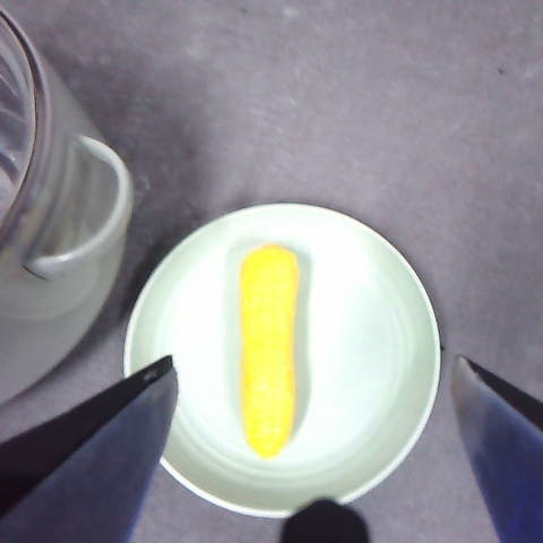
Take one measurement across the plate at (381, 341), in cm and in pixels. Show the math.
Actual span: about 19.9 cm
Edge pixels: (227, 215), (344, 502)
Span in the image = sqrt((344 - 227)^2 + (502 - 215)^2) = 310 px
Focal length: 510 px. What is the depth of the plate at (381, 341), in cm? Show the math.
Distance from the camera = focal length * actual span / span in the image = 510 * 19.9 / 310 = 32.7 cm
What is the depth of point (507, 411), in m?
0.101
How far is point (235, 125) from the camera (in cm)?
40.6
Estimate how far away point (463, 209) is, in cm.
39.1
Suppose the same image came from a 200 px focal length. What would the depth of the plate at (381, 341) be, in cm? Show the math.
Distance from the camera = focal length * actual span / span in the image = 200 * 19.9 / 310 = 12.8 cm
